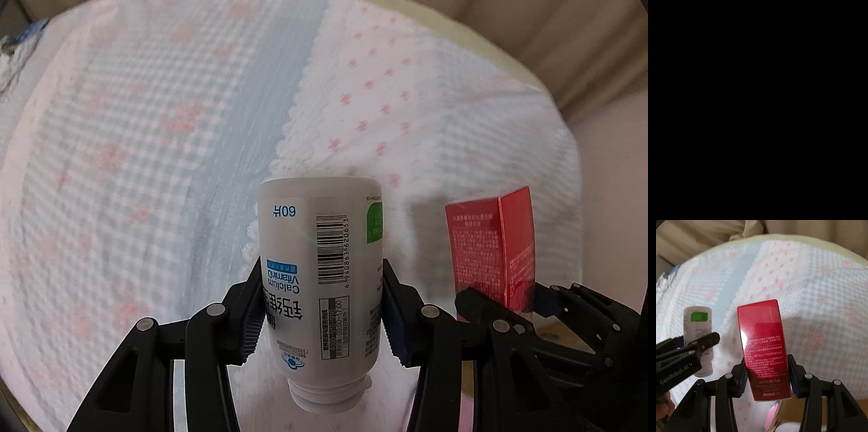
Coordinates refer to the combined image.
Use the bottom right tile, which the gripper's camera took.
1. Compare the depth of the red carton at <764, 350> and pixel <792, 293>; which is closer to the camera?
the red carton at <764, 350>
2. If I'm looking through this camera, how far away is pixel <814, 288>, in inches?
8.0 in
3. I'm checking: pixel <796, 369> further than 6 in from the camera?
no
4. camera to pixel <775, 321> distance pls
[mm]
85 mm
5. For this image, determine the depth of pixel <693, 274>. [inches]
16.2 in
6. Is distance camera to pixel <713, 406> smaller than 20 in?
yes
